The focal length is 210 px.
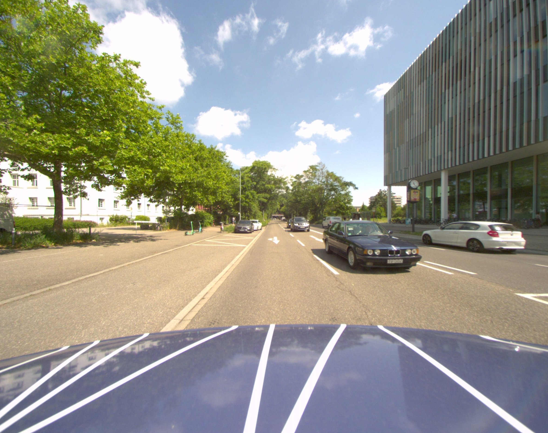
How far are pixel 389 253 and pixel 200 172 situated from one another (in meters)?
20.2

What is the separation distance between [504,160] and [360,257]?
3232cm

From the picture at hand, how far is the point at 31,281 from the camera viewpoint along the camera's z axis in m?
5.22

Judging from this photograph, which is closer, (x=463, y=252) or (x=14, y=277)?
(x=14, y=277)

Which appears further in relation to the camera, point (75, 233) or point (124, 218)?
point (124, 218)

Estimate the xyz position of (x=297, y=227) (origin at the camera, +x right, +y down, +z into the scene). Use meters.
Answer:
(2.51, 1.17, 22.41)

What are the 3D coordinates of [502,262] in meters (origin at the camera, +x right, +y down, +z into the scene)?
(8.50, 1.70, 7.83)

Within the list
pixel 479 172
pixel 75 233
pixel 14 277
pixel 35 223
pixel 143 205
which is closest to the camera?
pixel 14 277

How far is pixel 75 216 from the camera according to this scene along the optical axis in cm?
2836

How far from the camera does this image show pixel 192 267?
718 centimetres

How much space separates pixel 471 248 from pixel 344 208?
201 feet

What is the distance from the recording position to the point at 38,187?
1121 inches

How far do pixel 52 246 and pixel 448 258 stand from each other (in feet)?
57.2

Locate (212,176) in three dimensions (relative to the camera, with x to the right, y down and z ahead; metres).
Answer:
(-6.57, -4.26, 22.55)

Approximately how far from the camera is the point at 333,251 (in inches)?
304

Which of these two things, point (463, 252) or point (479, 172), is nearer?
point (463, 252)

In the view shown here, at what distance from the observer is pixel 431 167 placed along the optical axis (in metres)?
32.3

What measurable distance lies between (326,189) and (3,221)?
55.2 metres

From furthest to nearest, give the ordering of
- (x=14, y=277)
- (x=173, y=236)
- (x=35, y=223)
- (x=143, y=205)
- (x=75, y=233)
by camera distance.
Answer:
(x=143, y=205) → (x=35, y=223) → (x=173, y=236) → (x=75, y=233) → (x=14, y=277)

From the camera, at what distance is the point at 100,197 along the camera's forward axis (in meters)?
30.6

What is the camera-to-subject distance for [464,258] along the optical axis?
8356 millimetres

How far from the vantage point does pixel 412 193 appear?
2078 centimetres

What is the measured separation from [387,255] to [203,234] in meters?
17.0
